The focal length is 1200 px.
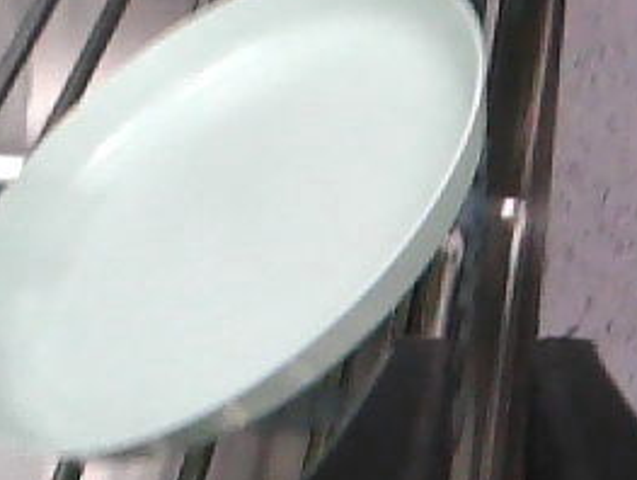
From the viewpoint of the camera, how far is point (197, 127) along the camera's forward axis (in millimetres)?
422

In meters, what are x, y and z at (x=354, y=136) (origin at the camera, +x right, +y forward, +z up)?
(0.012, 0.389, 0.033)

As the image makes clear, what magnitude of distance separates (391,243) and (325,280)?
0.86 inches

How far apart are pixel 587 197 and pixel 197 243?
0.127 metres

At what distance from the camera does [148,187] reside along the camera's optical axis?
1.365 ft

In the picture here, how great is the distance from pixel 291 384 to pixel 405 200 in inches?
2.74

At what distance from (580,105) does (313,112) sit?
9.1 cm

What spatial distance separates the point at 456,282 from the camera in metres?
0.357

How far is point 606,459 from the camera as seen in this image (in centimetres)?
9.2

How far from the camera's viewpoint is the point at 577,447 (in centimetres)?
9.2

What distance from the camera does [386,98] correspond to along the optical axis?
390mm

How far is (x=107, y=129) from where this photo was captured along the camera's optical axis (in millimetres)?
427

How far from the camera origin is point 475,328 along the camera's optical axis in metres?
0.345

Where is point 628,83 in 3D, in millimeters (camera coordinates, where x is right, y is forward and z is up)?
(98, 372, 49)

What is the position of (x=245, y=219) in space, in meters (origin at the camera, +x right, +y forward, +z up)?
(-0.022, 0.389, 0.007)

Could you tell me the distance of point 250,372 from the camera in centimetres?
33.2
